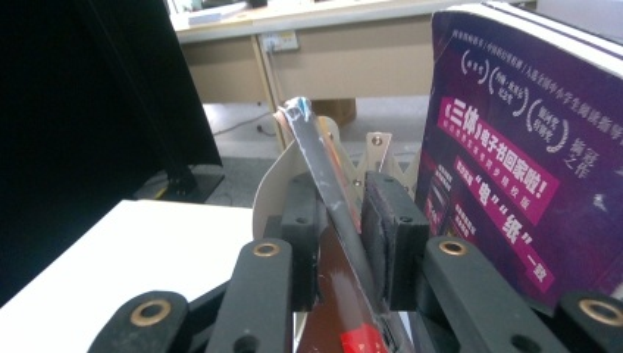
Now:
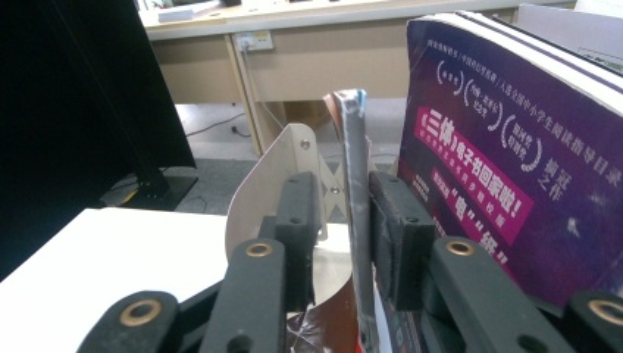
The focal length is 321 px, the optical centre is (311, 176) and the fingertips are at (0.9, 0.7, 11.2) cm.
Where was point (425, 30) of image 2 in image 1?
[450, 21]
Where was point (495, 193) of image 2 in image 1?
[520, 176]
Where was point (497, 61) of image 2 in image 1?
[523, 47]
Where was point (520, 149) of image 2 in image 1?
[546, 131]
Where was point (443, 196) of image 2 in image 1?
[466, 183]
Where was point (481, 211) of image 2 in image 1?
[505, 195]
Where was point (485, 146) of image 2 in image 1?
[510, 131]
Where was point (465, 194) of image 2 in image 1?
[488, 180]
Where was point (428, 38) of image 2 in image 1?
[453, 29]
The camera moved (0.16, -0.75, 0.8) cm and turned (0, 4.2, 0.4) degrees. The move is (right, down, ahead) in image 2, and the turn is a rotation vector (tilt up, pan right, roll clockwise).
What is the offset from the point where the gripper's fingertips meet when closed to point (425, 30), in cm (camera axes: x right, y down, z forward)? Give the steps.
Same point in image 1: (450, 21)
Lens distortion: small
Corrected for the turn = (450, 21) rotated by (0, -4.2, -0.4) degrees = (422, 24)
Shift in y = 24 - 30 = -6 px, too small to triangulate
Depth by eye ≈ 19.5 cm
Right of the camera ≈ 7.0 cm
Down from the camera ≈ -9.0 cm
Offset = (right, down, depth) - fingertips = (7.0, -9.0, 19.5) - (0.9, 0.7, 11.2) = (6.1, -9.7, 8.3) cm
If I closed now, would that point be between the fingertips? no
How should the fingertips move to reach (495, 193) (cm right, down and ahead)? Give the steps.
Same point in image 1: (520, 176)
Lens distortion: small
Corrected for the turn = (520, 176) rotated by (0, -4.2, -0.4) degrees = (488, 175)
Shift in y = 175 - 193 = -18 px
Pixels from centre = 175 - 176 = -1 px
Depth = (focal length * move down - pixels from centre * move ahead) / shift = (321 * (-0.75) - (-1) * 0.8) / (-18) = (-240.75 - (-0.8)) / (-18) = -239.95 / (-18) = 13.3 cm
Right of the camera = (x - centre x) * depth / focal length = (495 - 311) * 13.3 / 321 = 7.6 cm
Down from the camera = (y - centre y) * depth / focal length = (193 - 176) * 13.3 / 321 = 0.7 cm
Offset = (right, down, depth) - fingertips = (7.6, 0.7, 13.3) - (0.9, 0.7, 11.2) = (6.7, 0.0, 2.1) cm
If I closed now, would that point be between the fingertips? no
